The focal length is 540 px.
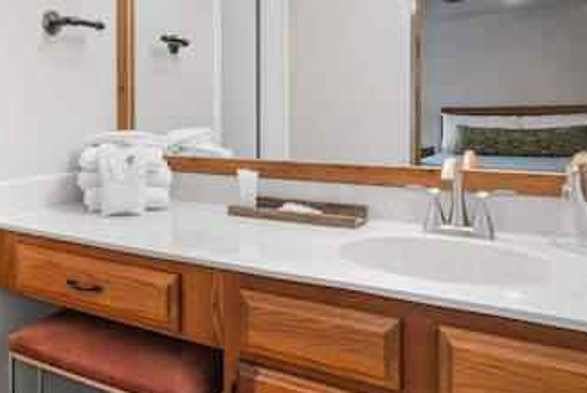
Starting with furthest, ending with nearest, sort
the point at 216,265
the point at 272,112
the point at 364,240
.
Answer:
the point at 272,112
the point at 364,240
the point at 216,265

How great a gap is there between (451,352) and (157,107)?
1.33 m

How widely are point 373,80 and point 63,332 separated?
1.14m

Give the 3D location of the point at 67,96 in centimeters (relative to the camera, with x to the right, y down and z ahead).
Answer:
(-78, -34, 173)

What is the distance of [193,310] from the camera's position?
1.25 meters

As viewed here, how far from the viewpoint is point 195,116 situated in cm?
190

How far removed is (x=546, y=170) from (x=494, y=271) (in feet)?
0.97

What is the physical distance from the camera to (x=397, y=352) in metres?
1.07

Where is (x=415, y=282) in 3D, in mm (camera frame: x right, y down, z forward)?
(221, 155, 1099)

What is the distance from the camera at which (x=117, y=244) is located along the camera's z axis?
1.31 meters

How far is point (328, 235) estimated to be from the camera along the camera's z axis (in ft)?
4.80

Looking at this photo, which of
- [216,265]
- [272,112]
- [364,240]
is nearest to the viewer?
[216,265]

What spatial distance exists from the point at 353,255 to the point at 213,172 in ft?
2.18

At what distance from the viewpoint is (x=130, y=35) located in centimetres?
190

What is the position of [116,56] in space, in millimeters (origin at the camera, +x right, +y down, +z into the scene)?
(-676, -531, 1923)

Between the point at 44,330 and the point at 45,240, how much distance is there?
0.80ft

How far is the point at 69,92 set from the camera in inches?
68.3

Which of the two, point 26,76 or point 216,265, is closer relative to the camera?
point 216,265

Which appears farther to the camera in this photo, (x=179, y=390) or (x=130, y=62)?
(x=130, y=62)

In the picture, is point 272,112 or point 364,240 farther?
point 272,112

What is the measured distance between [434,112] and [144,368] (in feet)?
3.34

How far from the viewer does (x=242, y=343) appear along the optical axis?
121 centimetres

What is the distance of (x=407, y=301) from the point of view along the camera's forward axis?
1.06 m
